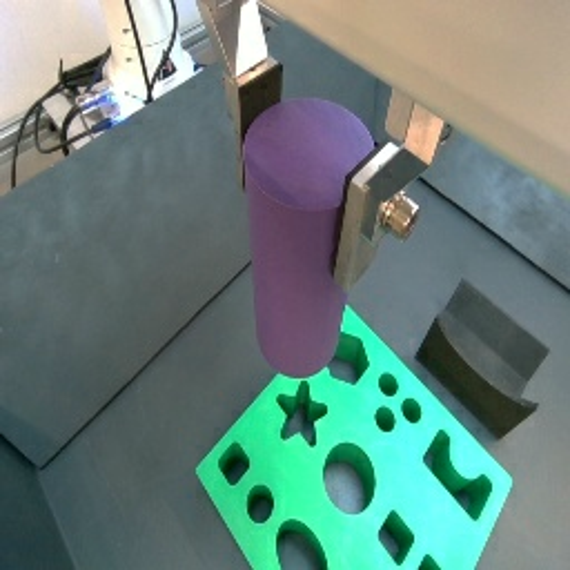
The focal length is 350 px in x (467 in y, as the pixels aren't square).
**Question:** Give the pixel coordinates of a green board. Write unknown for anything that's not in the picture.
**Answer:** (266, 495)

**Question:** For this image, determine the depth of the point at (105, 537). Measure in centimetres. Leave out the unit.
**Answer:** 36.9

